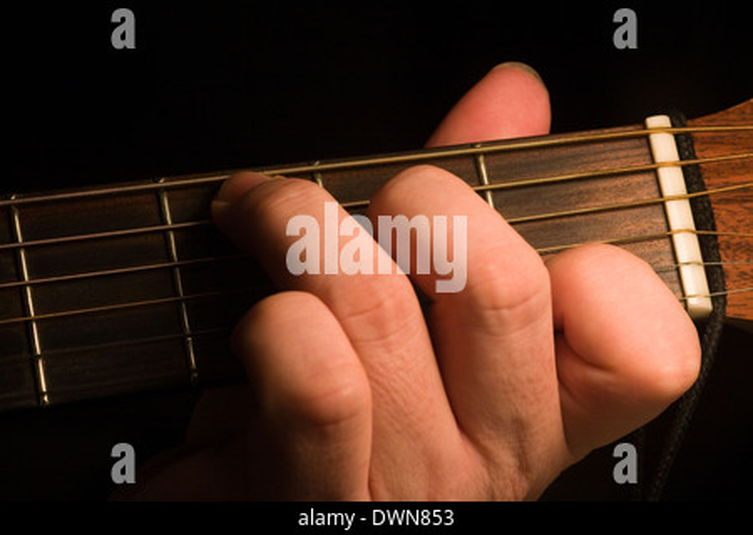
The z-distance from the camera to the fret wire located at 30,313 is 21.7 cm.
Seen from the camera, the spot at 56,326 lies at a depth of 21.8 cm.
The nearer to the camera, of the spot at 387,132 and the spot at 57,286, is the spot at 57,286.
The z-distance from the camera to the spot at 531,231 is 22.7 cm.
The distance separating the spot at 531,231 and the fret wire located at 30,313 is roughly 11.6 cm.
